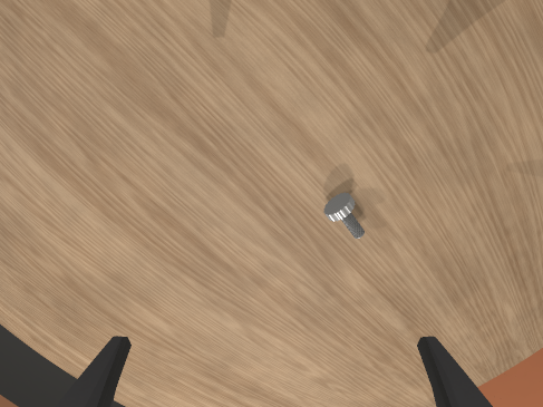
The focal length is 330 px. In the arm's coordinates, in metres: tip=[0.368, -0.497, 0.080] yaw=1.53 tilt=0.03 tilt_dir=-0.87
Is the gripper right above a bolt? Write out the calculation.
Bolt: pixel (342, 211)
Spot straight below the gripper: (279, 172)
Gap right in the picture ≈ 0.037 m
Gap up in the picture ≈ -0.015 m
Picture right, in the arm's axes = (cos(yaw), sin(yaw)) = (cos(1.53), sin(1.53)) = (0.041, 0.999)
Picture up, in the arm's axes = (-sin(yaw), cos(yaw)) = (-0.999, 0.041)
Move = gap right × picture right + gap up × picture up = 0.037 × (0.041, 0.999) + (-0.015) × (-0.999, 0.041) = (0.017, 0.036) m
Target = tip + move = (0.368, -0.497) + (0.017, 0.036) = (0.385, -0.461) m
Distance to move = √(0.017² + 0.036²) = 0.040 m
Lined up (within 0.02 m)? 0.040 ≥ 0.02, so no
